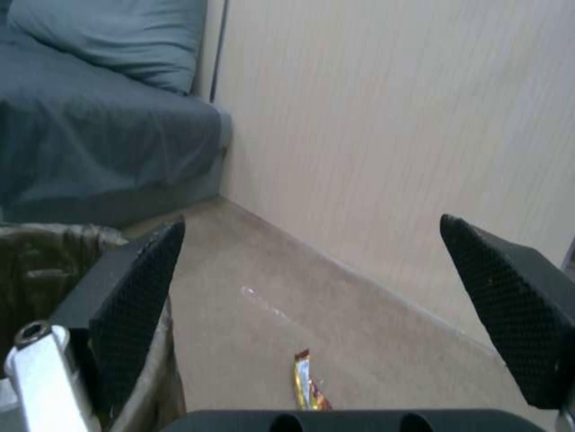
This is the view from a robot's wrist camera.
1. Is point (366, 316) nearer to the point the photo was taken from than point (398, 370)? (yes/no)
No
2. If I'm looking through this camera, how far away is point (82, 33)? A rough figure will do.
1002 millimeters
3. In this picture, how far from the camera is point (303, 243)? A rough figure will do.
1204 millimeters
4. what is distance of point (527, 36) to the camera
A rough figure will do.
797 millimeters
